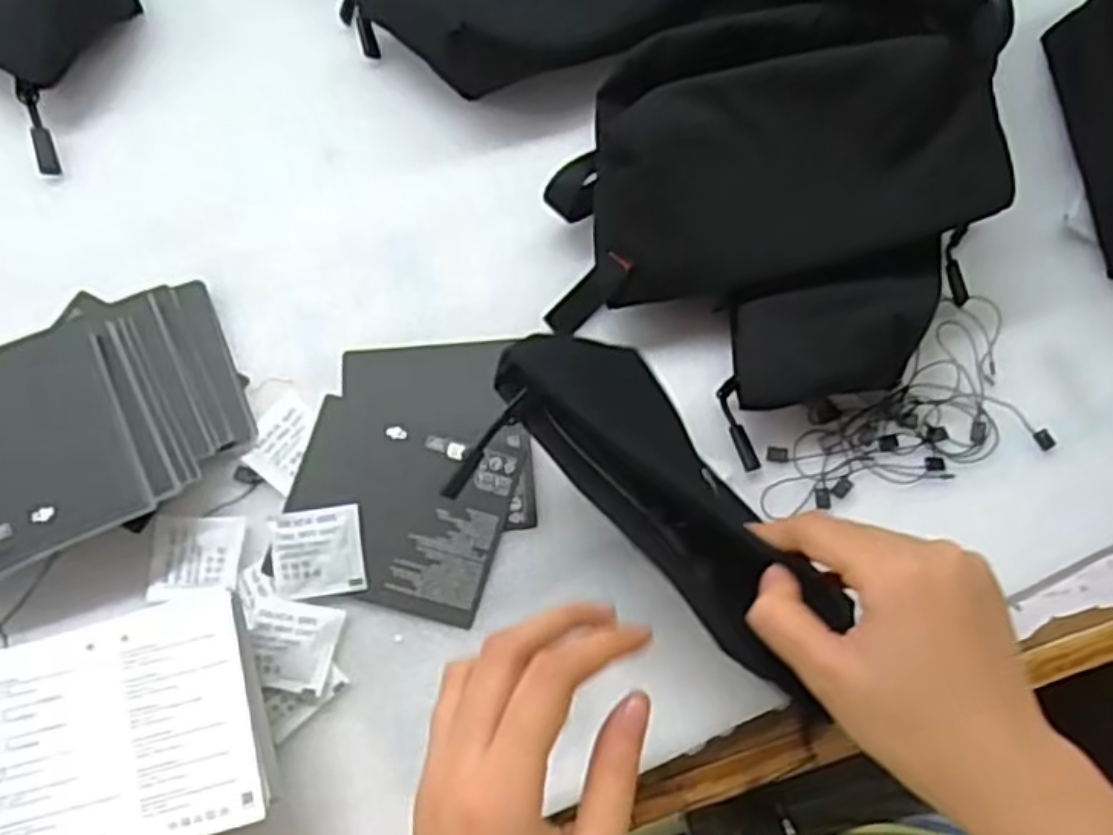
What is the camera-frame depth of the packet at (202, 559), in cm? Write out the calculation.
Edges: (150, 559), (240, 559)
True size across the line of sight ≈ 4.1 cm
Apparent size = 240 − 150 = 90 px
Focal length ≈ 870 px
Distance = focal length × true size / apparent size = 870 × 4.1 / 90 = 39.6 cm
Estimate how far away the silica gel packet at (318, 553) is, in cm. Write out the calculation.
Edges: (270, 559), (362, 547)
True size across the line of sight ≈ 4.3 cm
Apparent size = √((362 − 270)² + (559 − 547)²) = 93 px
Distance = focal length × true size / apparent size = 870 × 4.3 / 93 = 40.2 cm
